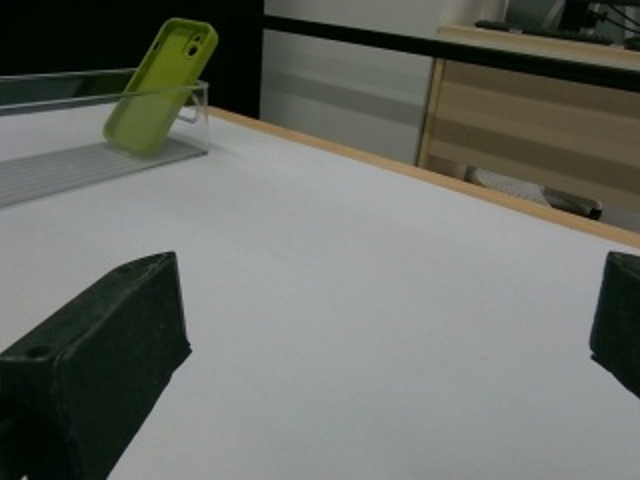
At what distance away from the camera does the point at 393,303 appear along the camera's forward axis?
0.270 m

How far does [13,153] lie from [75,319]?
33.7 cm

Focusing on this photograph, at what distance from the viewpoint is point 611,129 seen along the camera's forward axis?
1190 millimetres

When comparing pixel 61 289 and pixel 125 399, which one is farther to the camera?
pixel 61 289

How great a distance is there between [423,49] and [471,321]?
1.023m

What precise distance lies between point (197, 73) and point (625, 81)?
895mm

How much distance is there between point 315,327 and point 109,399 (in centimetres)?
18.1

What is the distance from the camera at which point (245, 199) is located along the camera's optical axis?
1.269 feet

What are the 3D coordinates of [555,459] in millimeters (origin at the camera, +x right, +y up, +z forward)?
(102, -95, 181)

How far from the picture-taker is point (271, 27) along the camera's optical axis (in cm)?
138.3

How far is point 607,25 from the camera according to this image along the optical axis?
166.3 cm

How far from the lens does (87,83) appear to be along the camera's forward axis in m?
0.442

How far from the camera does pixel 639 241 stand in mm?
415

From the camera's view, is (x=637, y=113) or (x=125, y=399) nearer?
(x=125, y=399)

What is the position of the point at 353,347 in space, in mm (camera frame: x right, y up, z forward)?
(18, -58, 234)

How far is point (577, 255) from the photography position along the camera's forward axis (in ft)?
1.114

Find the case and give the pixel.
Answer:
[159,87]

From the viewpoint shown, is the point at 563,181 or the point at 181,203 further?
the point at 563,181
